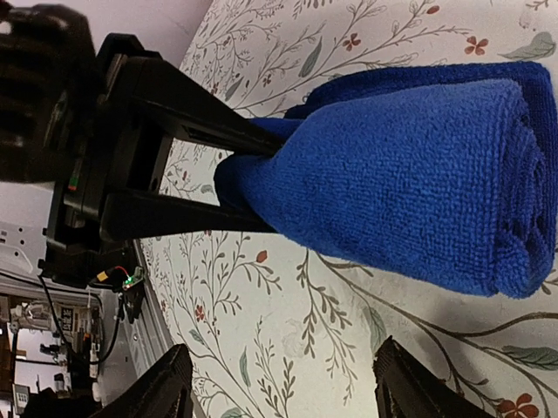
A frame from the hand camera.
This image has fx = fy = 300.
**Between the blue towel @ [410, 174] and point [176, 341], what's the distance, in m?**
0.283

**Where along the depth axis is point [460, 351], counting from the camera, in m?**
0.089

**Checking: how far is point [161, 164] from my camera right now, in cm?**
15.8

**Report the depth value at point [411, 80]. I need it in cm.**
11.8

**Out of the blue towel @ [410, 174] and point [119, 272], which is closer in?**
blue towel @ [410, 174]

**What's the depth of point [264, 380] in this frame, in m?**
0.164

